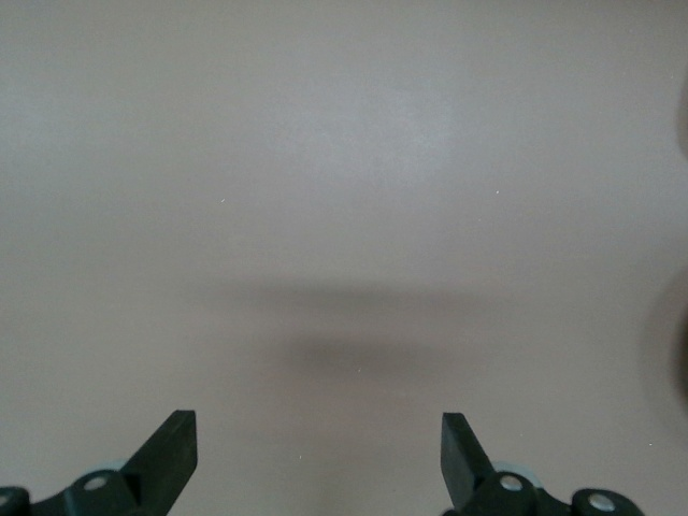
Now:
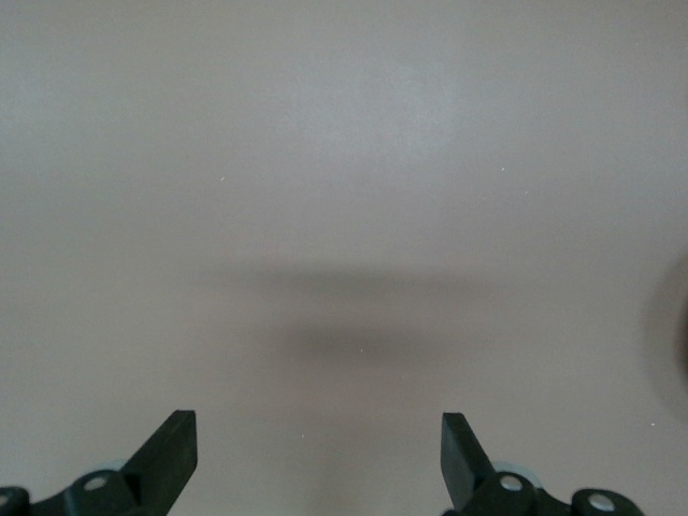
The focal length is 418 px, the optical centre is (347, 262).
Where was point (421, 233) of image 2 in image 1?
[419, 254]
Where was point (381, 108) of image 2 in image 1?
[378, 132]
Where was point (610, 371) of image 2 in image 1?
[606, 390]
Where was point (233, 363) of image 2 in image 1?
[232, 383]
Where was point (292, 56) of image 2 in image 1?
[292, 83]
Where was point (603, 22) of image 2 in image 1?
[591, 52]
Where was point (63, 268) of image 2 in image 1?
[64, 288]
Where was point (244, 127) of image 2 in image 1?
[245, 151]
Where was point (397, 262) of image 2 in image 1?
[394, 283]
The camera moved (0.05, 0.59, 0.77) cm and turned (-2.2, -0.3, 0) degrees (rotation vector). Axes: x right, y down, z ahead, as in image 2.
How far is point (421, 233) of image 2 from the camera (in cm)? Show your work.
In image 1: (419, 254)
Lens distortion: small
With the camera's turn undone = (419, 254) rotated by (2.2, 0.3, 0) degrees = (421, 238)
Disparity in y = 238 - 233 = 5 px, too small to triangulate
Estimated depth ~ 50.7 cm
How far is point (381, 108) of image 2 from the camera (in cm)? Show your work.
In image 1: (378, 132)
Lens distortion: small
With the camera's turn undone = (378, 132) rotated by (2.2, 0.3, 0) degrees = (381, 114)
Disparity in y = 114 - 108 = 6 px, too small to triangulate
Estimated depth ~ 48.5 cm
